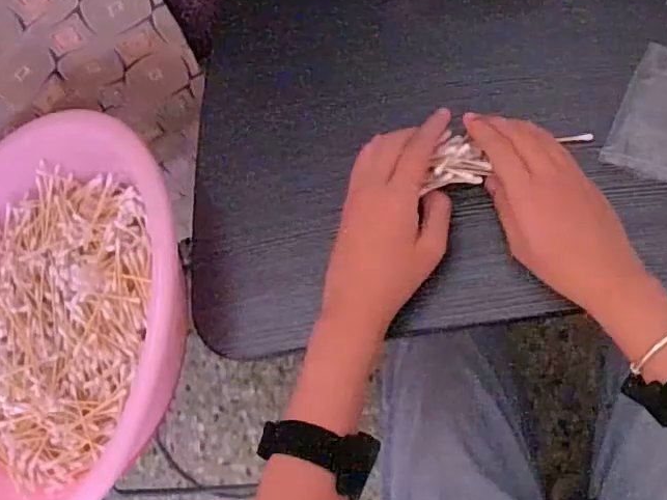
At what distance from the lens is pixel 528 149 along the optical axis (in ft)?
1.29

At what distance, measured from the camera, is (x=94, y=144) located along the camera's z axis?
535 mm

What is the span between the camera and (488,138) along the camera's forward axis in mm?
406

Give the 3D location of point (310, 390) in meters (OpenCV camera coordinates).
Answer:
(-0.016, 0.085, 0.389)

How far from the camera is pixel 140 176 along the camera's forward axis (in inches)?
18.87

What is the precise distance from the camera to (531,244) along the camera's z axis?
37.4cm

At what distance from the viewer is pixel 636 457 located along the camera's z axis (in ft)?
1.60

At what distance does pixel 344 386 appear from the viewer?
383 mm

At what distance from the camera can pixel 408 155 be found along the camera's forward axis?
0.40 meters

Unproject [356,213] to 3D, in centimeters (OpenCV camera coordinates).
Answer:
(1.4, -2.3, 40.8)

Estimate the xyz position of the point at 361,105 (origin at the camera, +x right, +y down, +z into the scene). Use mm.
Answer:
(16, -111, 487)

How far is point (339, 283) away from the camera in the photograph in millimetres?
400
